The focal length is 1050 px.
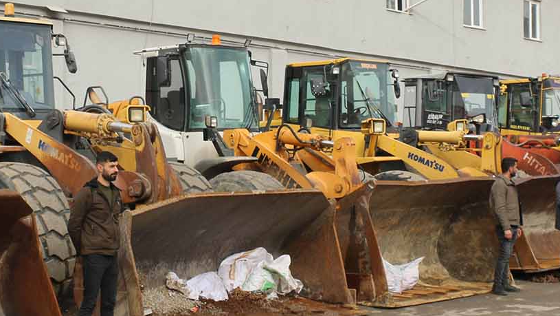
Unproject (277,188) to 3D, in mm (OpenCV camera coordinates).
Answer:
(-25, 316, 11109)

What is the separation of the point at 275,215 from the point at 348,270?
5.17 feet

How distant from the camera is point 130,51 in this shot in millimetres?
20407

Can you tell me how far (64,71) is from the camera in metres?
16.7

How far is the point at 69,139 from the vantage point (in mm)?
10118

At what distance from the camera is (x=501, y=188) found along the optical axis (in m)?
12.2

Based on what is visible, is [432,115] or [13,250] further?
[432,115]

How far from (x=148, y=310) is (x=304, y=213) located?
1.87 metres

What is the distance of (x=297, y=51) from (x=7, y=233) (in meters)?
16.8

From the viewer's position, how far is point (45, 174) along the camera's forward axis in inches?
349

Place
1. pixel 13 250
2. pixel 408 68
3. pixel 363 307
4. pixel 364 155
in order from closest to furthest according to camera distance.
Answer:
pixel 13 250, pixel 363 307, pixel 364 155, pixel 408 68

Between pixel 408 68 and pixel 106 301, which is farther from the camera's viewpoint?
pixel 408 68

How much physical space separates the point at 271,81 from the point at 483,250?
1186 cm

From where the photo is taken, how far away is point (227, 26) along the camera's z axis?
73.6 feet

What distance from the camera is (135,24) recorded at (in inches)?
805

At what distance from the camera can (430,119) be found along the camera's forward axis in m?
17.9

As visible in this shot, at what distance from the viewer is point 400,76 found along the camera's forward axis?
26.9 m

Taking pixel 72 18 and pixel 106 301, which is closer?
pixel 106 301

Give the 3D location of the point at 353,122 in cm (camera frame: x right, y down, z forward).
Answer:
(108, -52, 1544)

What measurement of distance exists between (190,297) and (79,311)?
1339 mm

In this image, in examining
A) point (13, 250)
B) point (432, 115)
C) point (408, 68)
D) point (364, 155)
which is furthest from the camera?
point (408, 68)

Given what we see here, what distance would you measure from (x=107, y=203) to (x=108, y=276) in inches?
22.5

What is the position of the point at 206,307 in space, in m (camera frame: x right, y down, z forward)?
(-0.66, 1.34, 9.50)
